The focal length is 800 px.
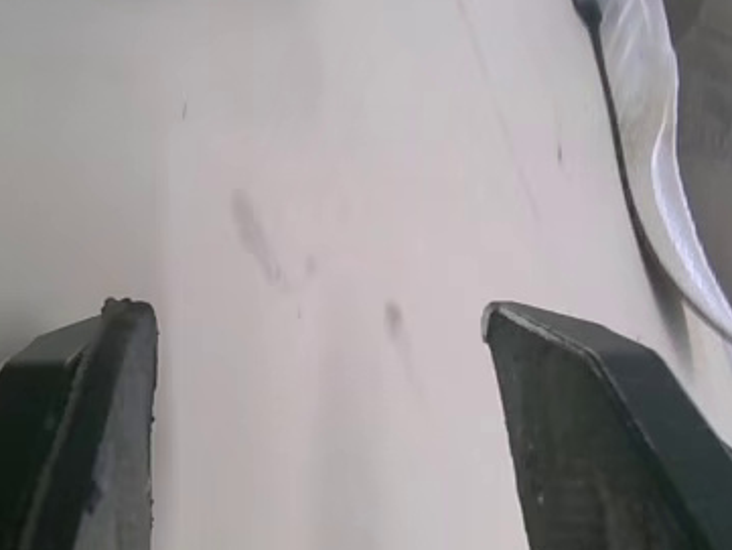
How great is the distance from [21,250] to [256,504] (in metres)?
0.055

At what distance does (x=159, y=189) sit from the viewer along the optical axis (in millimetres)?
127

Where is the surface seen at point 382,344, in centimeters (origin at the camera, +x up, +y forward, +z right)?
(-1.5, 17.7, 0.3)

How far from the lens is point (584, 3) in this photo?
21.33 inches

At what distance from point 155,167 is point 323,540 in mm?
71

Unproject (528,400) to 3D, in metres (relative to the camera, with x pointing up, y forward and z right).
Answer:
(-0.014, 0.091, 0.018)

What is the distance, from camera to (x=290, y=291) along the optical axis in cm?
15.4

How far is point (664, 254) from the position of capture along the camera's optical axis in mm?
465

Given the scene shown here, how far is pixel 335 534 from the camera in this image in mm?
143

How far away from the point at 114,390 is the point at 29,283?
0.033m

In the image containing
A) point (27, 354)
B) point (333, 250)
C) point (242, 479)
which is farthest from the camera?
point (333, 250)

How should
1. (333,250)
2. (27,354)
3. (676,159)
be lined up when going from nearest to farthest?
1. (27,354)
2. (333,250)
3. (676,159)

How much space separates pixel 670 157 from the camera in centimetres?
48.0

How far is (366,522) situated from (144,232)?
71 millimetres

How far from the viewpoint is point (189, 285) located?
0.417 feet

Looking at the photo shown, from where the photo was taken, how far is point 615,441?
0.231 ft

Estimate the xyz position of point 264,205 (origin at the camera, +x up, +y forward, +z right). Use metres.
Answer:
(0.013, 0.154, -0.020)

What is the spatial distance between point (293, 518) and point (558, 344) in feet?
0.226

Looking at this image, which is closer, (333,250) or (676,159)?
(333,250)

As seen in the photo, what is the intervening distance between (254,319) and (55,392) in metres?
0.072

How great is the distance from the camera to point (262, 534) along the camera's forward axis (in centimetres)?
12.5

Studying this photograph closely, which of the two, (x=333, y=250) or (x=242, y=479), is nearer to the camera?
(x=242, y=479)
